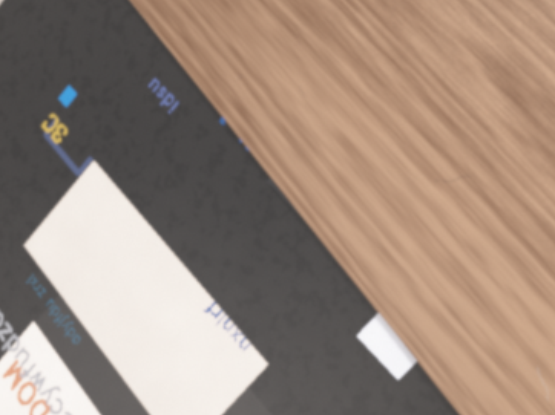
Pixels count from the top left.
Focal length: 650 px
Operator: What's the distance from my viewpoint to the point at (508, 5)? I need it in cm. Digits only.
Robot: 29.1
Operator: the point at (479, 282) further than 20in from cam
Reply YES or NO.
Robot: NO
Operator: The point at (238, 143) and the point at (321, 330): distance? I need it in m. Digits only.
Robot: 0.106
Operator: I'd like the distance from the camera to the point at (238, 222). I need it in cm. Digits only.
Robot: 33.2
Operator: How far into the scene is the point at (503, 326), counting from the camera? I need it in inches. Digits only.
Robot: 10.5
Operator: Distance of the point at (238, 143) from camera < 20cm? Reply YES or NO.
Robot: NO
